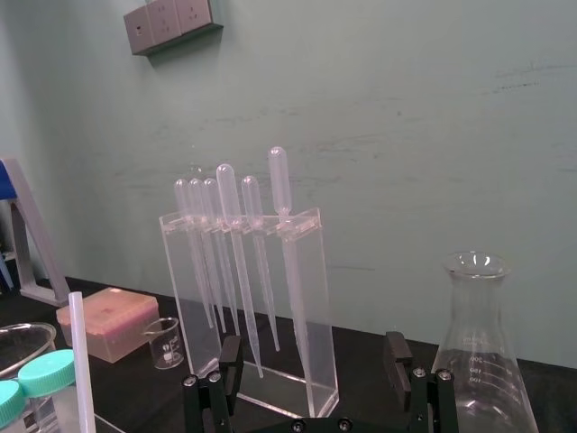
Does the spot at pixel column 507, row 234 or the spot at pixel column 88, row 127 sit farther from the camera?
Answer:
The spot at pixel column 88, row 127
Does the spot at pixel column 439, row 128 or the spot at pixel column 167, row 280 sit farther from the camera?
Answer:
The spot at pixel column 167, row 280
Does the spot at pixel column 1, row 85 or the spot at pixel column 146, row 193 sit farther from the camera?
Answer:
The spot at pixel column 1, row 85
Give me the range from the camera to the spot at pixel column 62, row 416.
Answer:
About 0.229 meters
